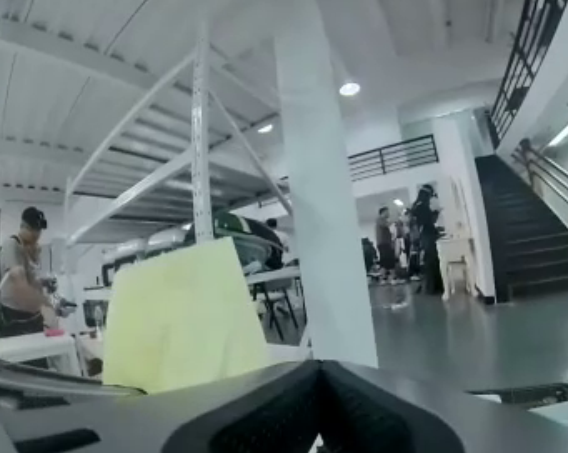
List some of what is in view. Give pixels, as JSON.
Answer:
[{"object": "cloth", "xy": [182, 315]}]

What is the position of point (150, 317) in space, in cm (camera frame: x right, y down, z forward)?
(-8.2, 5.4, 14.2)

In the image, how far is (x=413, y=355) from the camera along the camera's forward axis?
1.664 metres

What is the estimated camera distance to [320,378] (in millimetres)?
91

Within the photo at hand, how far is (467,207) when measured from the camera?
253.6cm

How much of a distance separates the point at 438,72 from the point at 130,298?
21.753 feet

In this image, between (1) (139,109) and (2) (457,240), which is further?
(2) (457,240)

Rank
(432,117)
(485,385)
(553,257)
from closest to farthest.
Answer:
(485,385) < (553,257) < (432,117)

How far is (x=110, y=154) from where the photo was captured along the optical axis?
144.8cm

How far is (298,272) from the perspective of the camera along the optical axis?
1.114 meters

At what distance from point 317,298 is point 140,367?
93.6 centimetres

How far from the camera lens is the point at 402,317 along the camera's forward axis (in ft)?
8.358

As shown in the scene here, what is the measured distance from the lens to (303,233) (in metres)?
1.065

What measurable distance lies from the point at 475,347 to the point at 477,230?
1357mm

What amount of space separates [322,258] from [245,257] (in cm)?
31.1

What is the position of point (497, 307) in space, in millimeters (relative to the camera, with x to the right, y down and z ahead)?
(2155, 822, 1927)

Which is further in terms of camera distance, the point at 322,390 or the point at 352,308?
the point at 352,308

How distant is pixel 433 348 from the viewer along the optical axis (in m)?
1.648
